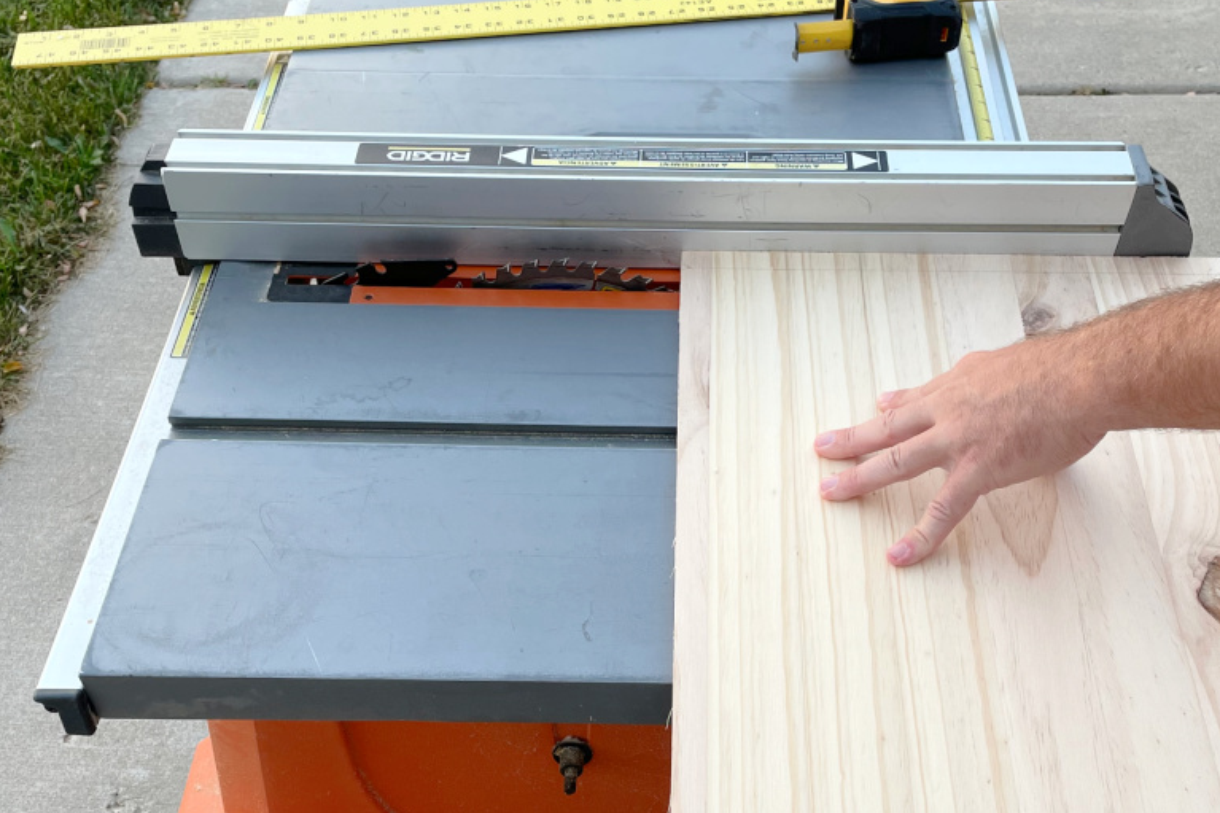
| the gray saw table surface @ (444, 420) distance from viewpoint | 1.045 m. |
